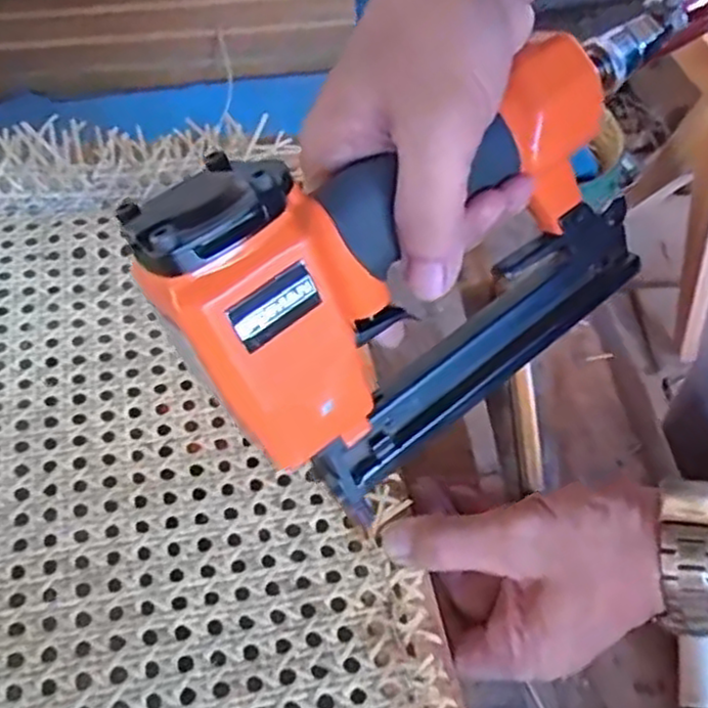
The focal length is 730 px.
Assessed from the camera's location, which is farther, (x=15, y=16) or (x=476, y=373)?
(x=15, y=16)

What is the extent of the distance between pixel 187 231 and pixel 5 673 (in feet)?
0.71

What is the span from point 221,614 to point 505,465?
9.42 inches

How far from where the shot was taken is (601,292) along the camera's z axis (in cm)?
35.8

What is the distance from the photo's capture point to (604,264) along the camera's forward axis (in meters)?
0.36

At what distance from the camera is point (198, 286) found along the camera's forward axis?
0.739 ft

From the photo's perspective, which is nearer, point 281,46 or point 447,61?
point 447,61

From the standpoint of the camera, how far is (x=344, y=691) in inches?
12.55

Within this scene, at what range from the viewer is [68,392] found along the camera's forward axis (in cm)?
39.4

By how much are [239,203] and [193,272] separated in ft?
0.09

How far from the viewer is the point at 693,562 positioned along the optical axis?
292 millimetres

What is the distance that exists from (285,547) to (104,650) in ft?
0.29

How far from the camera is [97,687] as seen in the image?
0.31 m

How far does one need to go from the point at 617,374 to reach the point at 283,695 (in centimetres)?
35.9

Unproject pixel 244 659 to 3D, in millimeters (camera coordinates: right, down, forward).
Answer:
(-48, 134, 323)

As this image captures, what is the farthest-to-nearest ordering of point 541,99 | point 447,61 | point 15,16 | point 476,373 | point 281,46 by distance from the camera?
1. point 281,46
2. point 15,16
3. point 476,373
4. point 541,99
5. point 447,61

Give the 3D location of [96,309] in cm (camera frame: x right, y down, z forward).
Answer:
(-15.1, -2.6, 43.0)

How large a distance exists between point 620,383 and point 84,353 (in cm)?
38.3

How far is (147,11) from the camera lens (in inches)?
67.12

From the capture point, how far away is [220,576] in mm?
342

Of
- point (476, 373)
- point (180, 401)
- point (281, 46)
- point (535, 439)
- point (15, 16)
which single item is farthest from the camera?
point (281, 46)

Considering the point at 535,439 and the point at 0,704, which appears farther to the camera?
the point at 535,439

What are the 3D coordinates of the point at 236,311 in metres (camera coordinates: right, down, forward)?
(-0.037, -0.013, 0.230)
